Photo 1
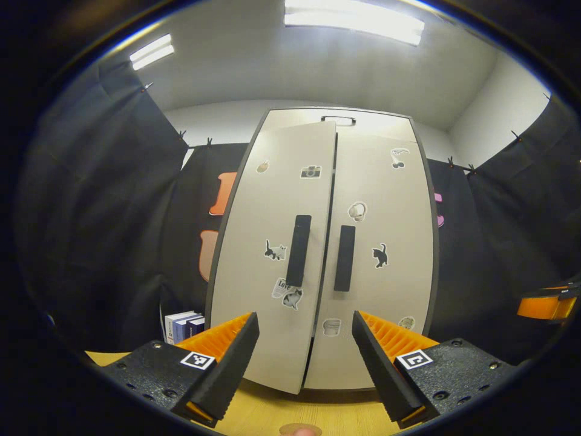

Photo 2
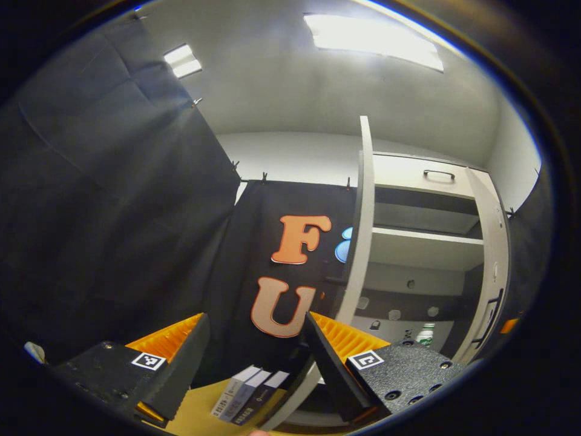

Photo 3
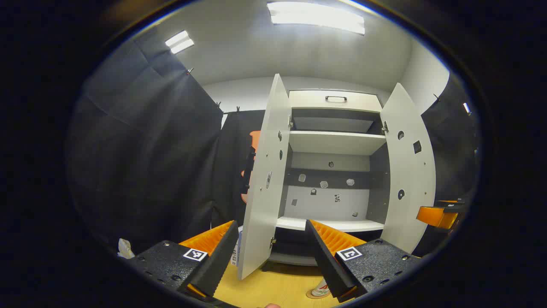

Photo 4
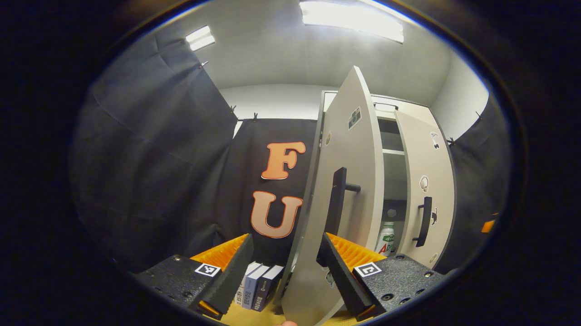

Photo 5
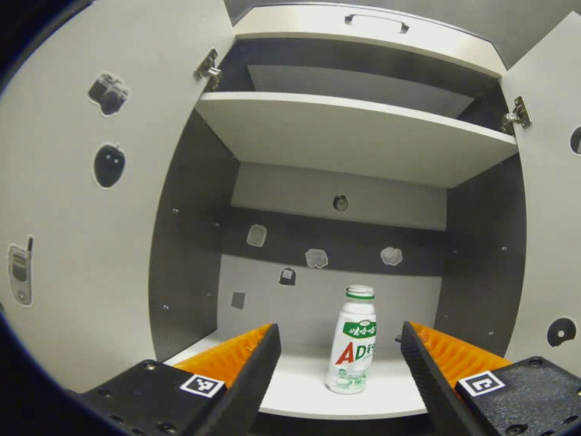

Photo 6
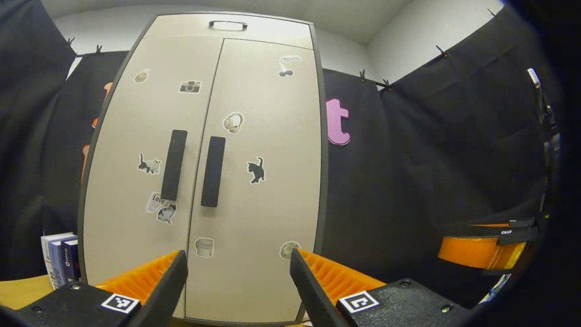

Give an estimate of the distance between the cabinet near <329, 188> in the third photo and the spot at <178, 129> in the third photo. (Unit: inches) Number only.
40.2
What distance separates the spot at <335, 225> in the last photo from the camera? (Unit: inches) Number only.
36.2
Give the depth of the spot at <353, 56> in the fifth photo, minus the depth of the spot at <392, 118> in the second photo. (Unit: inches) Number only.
-44.9
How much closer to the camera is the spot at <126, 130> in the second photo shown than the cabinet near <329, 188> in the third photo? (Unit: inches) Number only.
14.6
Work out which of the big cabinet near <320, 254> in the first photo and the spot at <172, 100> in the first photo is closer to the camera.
big cabinet near <320, 254> in the first photo
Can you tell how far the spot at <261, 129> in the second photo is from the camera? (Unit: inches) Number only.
79.5
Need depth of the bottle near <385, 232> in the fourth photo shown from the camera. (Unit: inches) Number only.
13.8
